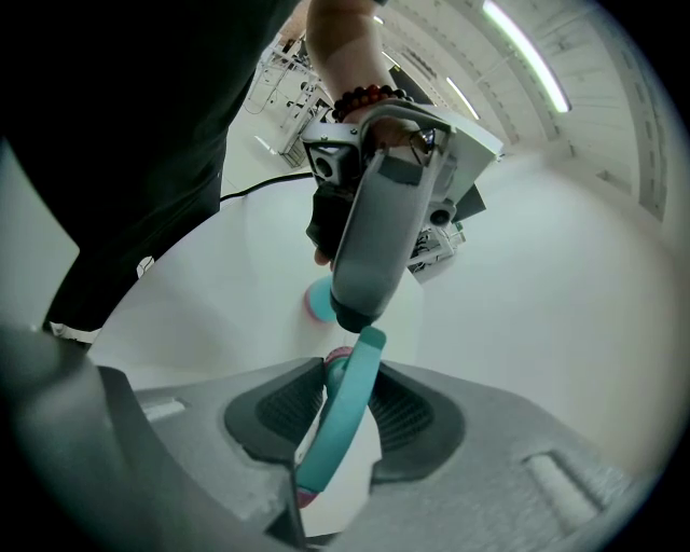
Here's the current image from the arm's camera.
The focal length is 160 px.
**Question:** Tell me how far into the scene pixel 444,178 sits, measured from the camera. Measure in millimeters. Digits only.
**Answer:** 102

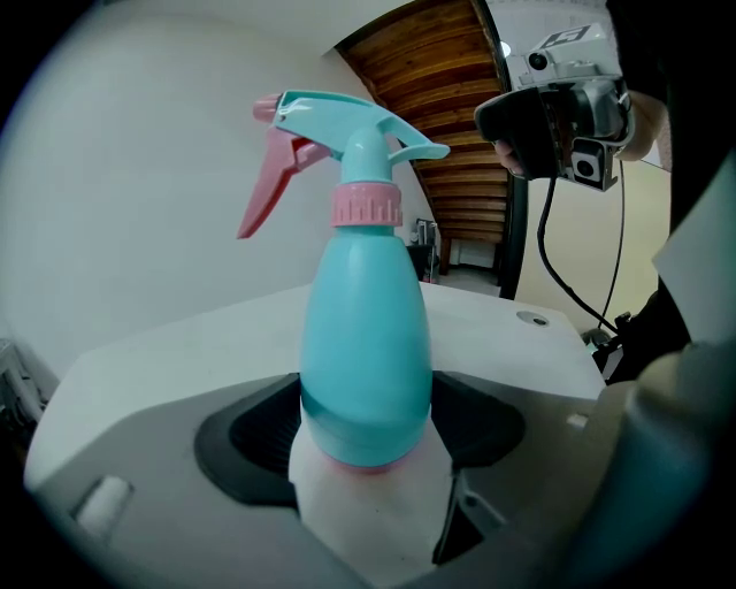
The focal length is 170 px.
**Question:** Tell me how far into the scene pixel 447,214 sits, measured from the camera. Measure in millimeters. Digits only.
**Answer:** 2542

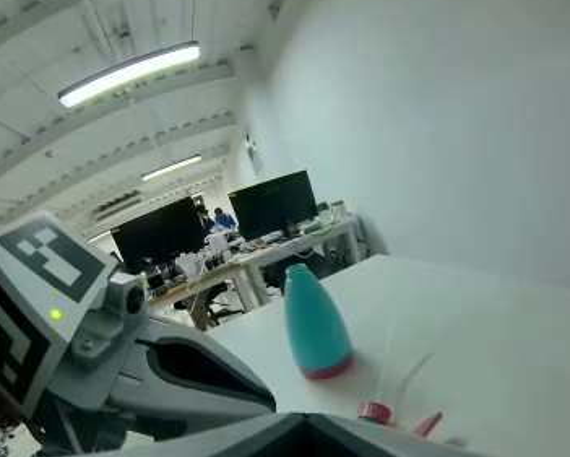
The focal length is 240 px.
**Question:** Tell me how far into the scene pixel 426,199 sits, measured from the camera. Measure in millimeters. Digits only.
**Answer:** 1221

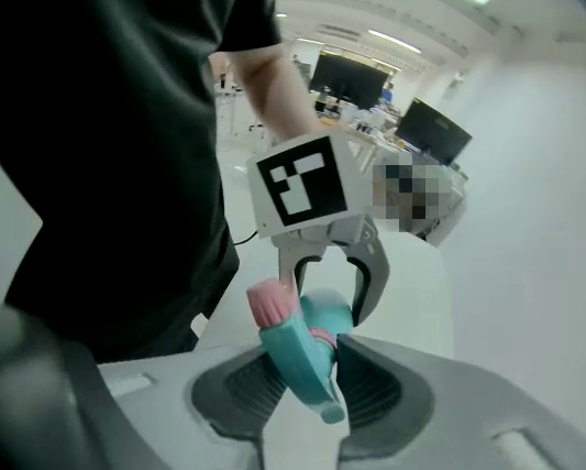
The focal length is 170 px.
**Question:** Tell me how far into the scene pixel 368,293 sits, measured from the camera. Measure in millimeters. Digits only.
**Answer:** 163

